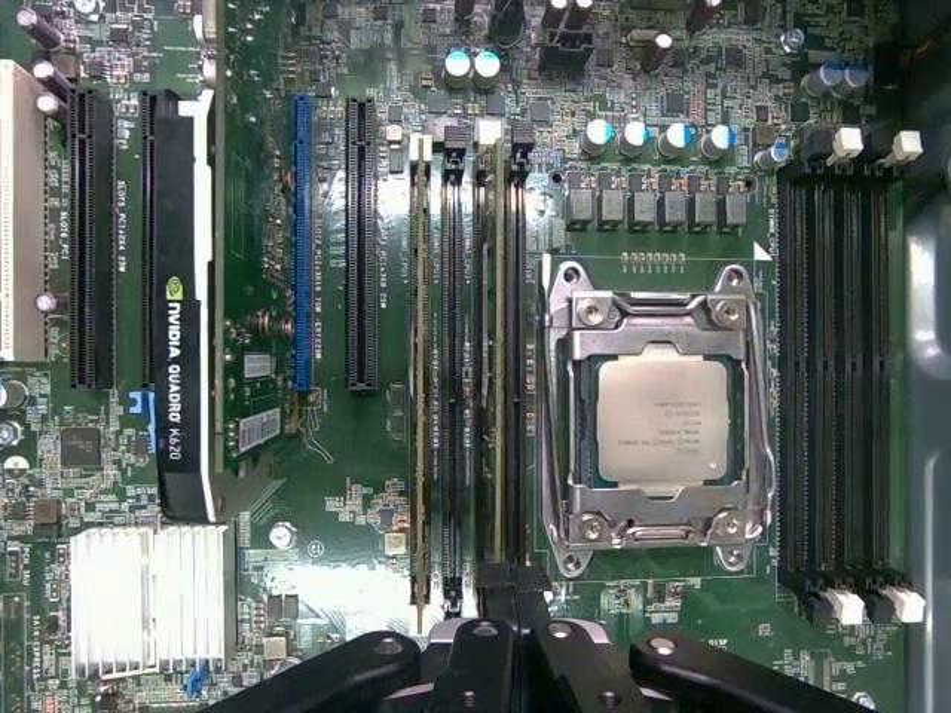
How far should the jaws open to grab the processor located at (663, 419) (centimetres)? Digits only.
4.4
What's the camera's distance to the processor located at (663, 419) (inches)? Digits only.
7.4
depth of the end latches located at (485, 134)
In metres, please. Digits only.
0.172
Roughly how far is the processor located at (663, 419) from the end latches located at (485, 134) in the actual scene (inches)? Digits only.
4.1
